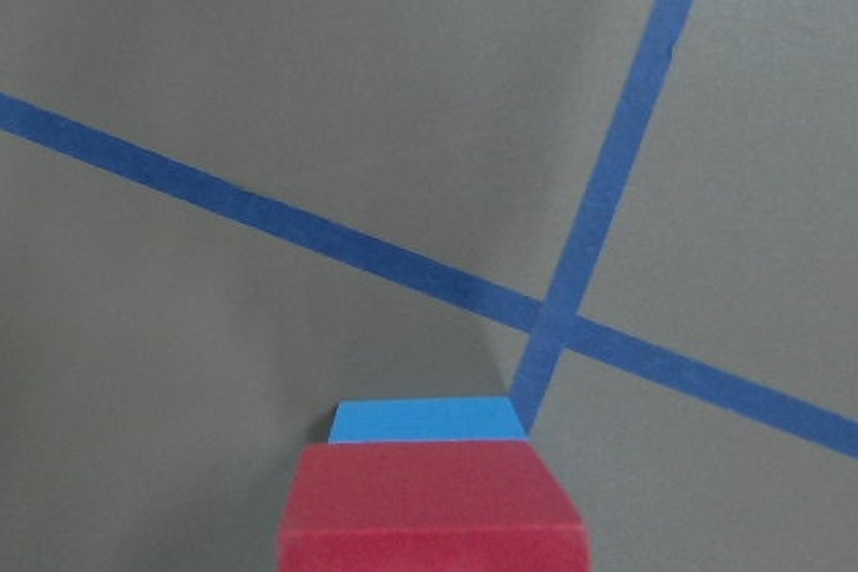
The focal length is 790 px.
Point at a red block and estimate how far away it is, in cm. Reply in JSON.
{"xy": [434, 523], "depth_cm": 12.9}
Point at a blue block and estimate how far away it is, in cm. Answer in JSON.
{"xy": [483, 417], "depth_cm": 20.9}
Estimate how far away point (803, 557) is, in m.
0.224
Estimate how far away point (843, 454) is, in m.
0.223
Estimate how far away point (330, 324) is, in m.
0.227
